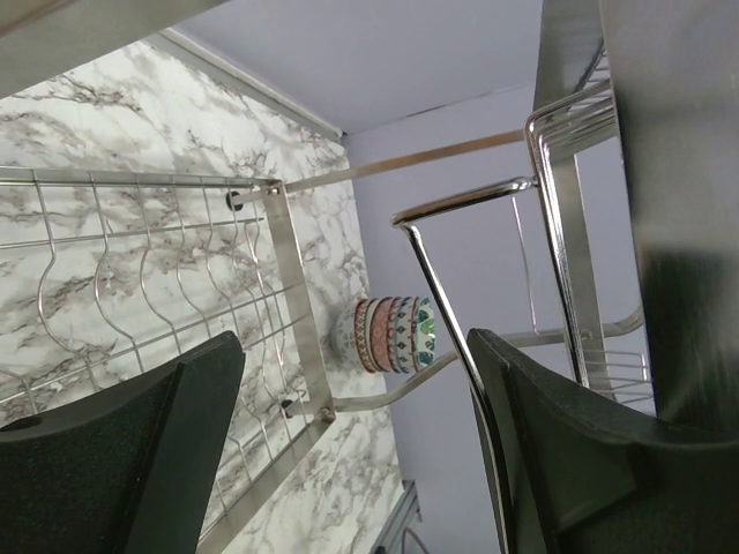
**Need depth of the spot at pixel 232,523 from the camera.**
Approximately 0.433 m.

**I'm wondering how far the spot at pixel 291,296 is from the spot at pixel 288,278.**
Approximately 0.024 m.

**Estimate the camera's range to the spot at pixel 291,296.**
Approximately 0.617 m.

